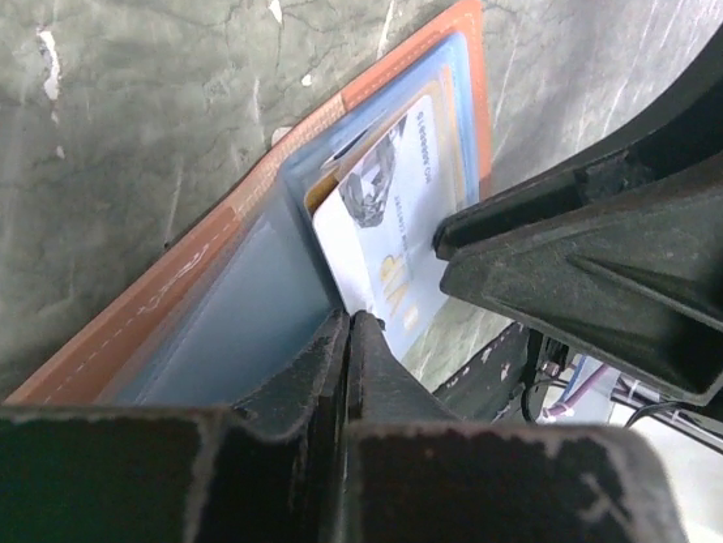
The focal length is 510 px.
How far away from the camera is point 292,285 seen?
14.3cm

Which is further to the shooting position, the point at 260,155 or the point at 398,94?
the point at 398,94

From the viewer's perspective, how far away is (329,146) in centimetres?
13.5

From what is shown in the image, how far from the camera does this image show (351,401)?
85 millimetres

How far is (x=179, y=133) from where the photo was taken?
0.105m

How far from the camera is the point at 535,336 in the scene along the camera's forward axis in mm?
316

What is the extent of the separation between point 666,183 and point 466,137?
70 mm

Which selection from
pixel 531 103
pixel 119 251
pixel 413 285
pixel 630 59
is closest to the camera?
pixel 119 251

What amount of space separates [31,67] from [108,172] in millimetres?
21

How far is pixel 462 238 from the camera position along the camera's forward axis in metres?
0.171

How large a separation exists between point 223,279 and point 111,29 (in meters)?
0.058

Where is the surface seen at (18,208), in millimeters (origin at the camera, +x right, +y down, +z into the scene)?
(-59, -11, 88)

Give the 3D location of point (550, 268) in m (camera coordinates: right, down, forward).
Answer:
(0.053, -0.001, 0.142)

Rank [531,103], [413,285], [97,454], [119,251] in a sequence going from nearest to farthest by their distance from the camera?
[97,454] → [119,251] → [413,285] → [531,103]

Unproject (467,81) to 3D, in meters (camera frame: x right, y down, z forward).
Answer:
(0.036, -0.064, 0.170)

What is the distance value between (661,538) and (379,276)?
0.434ft

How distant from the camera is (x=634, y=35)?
0.286 meters

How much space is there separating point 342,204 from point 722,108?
0.119 meters

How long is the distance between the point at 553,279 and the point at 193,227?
0.319 feet

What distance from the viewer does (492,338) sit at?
0.276 m

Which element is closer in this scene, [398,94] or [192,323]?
[192,323]

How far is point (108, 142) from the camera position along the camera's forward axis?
9.5 centimetres

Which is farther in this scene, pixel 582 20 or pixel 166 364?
pixel 582 20
